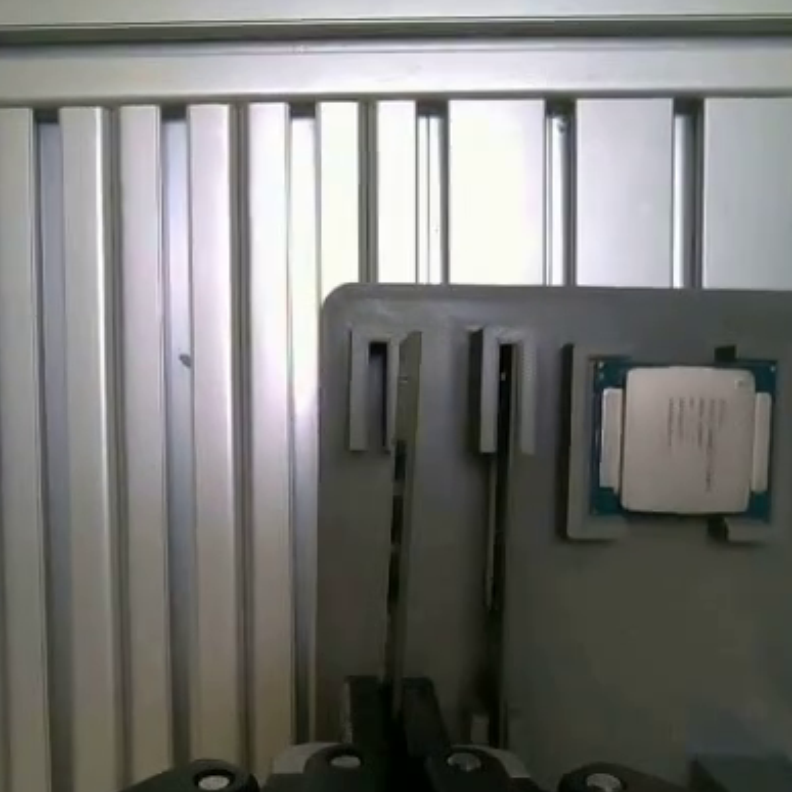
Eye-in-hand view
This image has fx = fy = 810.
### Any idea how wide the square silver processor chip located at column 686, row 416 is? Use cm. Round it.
Approx. 4 cm

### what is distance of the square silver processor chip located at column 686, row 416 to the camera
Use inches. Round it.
Approx. 9 in

